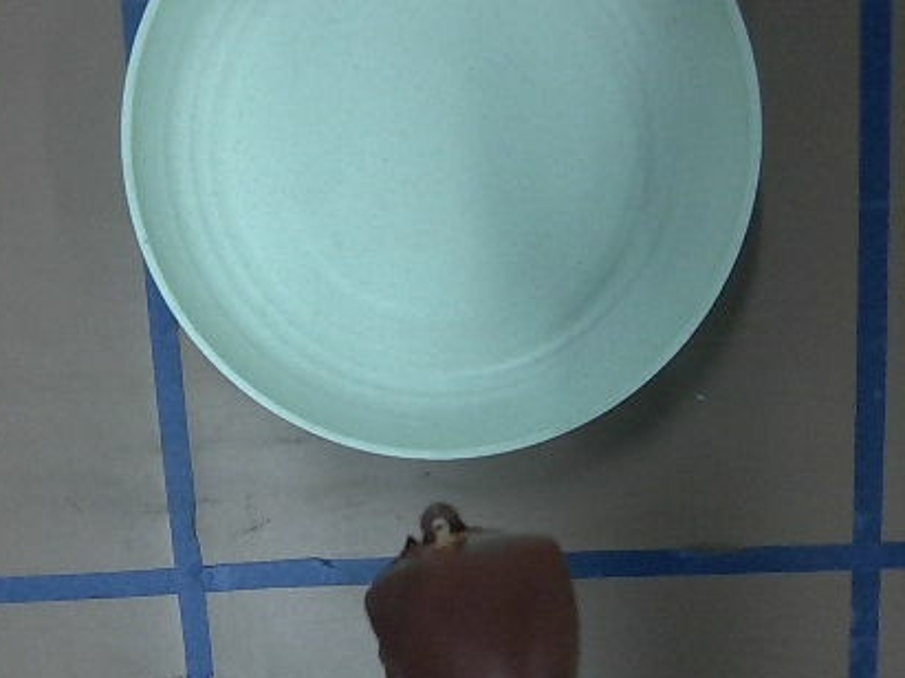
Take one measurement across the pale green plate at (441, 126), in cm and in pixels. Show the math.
Physical size ≈ 19.7 cm
Opposite edges: (124, 149), (758, 149)
Size in pixels = 758 - 124 = 634 px
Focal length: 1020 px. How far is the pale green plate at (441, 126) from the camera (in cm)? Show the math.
Distance from the camera = focal length · physical size / size in pixels = 1020 · 19.7 / 634 = 31.7 cm
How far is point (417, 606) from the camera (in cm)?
13.8
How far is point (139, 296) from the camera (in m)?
0.354
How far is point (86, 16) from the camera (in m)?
0.339
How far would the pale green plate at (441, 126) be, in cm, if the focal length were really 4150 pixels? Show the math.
Distance from the camera = focal length · physical size / size in pixels = 4150 · 19.7 / 634 = 129.0 cm
